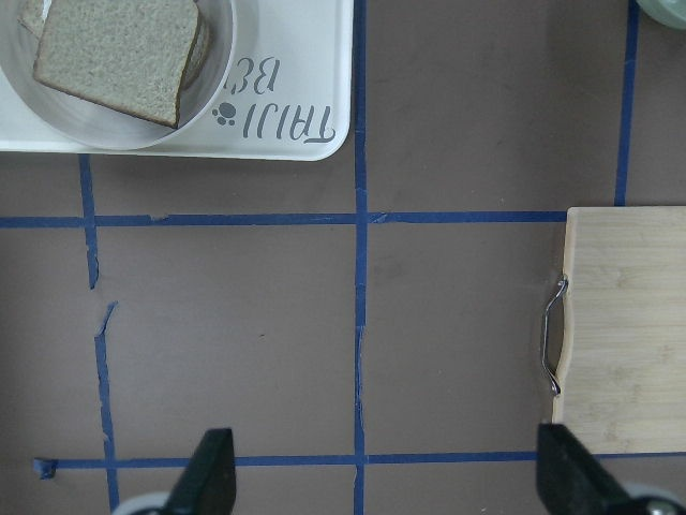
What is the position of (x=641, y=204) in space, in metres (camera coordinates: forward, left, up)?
(0.455, -0.271, 0.049)

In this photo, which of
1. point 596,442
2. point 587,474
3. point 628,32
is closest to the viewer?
point 587,474

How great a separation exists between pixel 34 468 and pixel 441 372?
405mm

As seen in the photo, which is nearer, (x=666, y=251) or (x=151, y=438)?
(x=666, y=251)

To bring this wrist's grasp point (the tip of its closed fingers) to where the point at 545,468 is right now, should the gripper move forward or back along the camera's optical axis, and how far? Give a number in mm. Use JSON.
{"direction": "back", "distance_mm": 21}

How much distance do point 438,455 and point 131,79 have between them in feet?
1.427

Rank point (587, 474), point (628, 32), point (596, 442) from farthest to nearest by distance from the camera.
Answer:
point (596, 442) → point (628, 32) → point (587, 474)

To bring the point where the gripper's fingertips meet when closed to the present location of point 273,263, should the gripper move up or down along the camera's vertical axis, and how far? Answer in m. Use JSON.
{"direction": "up", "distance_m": 0.052}

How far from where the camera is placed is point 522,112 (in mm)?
440

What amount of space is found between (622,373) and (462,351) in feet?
0.491

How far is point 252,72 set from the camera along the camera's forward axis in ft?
1.404

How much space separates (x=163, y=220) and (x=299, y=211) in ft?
0.400

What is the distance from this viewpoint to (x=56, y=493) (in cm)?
48.9

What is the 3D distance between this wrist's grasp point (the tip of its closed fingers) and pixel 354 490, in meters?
0.380

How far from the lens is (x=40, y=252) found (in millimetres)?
447

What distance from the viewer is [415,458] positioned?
0.493m

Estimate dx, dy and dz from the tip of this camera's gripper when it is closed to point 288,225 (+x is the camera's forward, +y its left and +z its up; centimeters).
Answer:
(29.2, 6.3, 8.6)

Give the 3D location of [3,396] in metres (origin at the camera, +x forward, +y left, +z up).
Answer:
(0.469, 0.323, -0.131)

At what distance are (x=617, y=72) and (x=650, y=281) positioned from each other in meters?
0.189

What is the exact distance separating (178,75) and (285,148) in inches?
4.05

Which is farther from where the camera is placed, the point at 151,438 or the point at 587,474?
the point at 151,438

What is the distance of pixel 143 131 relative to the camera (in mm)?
432

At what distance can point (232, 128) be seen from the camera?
43.5 centimetres

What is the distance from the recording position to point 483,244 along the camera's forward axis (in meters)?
0.459

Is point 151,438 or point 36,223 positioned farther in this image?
point 151,438

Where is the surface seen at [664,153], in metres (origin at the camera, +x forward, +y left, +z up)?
(0.448, -0.288, 0.094)

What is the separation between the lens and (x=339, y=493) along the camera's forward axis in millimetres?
498
